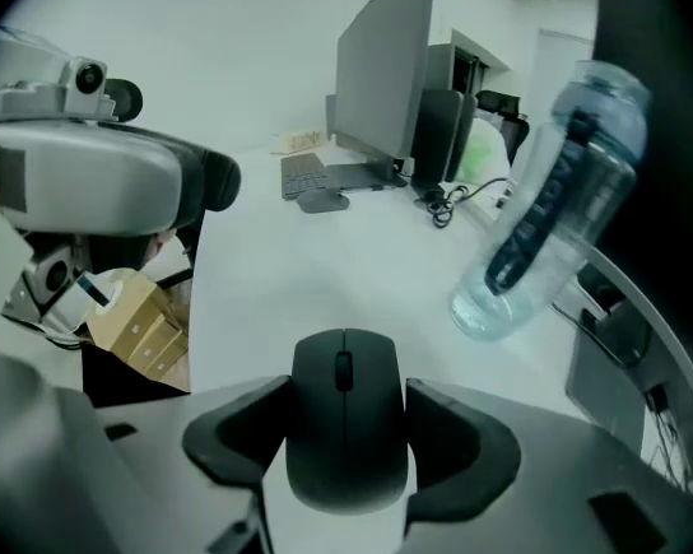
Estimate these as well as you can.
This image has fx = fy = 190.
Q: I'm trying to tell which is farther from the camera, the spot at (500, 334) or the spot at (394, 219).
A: The spot at (394, 219) is farther.
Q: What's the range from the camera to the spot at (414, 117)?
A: I'd estimate 22.8 centimeters.
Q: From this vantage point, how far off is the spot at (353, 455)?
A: Estimated at 7.7 centimeters.
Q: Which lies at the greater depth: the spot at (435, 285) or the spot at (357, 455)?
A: It's the spot at (435, 285).
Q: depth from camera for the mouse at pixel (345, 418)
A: About 8.8 centimeters from the camera.
